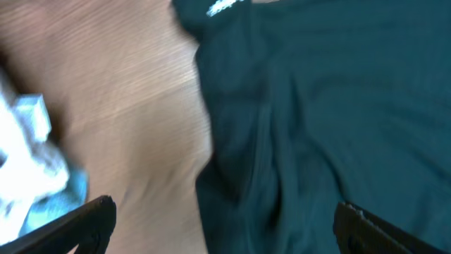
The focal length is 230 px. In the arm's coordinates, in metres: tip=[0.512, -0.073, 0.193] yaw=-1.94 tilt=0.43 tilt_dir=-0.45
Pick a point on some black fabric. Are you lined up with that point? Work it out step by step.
Black fabric: at (325, 71)
Where the gripper would land: (219, 149)
Gap right in the picture ≈ 0.134 m
Gap up in the picture ≈ 0.100 m
Picture right, in the arm's axes = (cos(yaw), sin(yaw)) = (cos(-1.94), sin(-1.94)) = (-0.361, -0.933)
Picture up, in the arm's axes = (-sin(yaw), cos(yaw)) = (0.933, -0.361)
Move = gap right · picture right + gap up · picture up = 0.134 · (-0.361, -0.933) + 0.100 · (0.933, -0.361) = (0.045, -0.161) m
Target = tip + move = (0.512, -0.073) + (0.045, -0.161) = (0.557, -0.234) m
Length of the move = √(0.045² + (-0.161)²) = 0.167 m
Lined up (within 0.02 m)? 0.167 ≥ 0.02, so no
